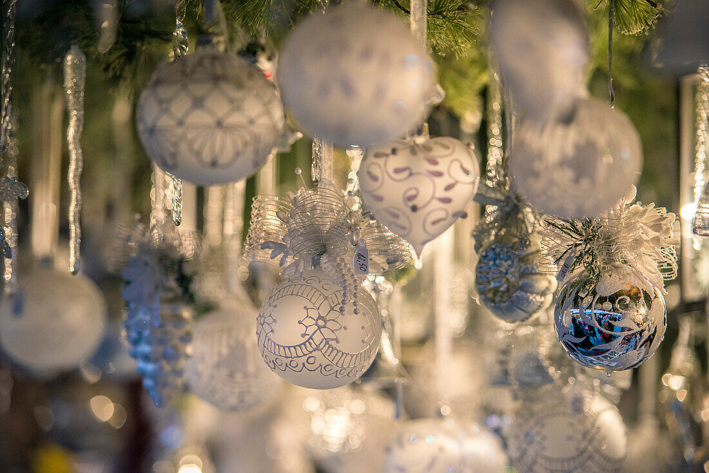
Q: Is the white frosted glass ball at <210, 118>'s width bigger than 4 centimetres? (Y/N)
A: Y
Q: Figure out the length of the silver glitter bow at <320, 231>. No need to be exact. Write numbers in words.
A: ten centimetres
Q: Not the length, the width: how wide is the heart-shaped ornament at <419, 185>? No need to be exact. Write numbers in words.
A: seven centimetres
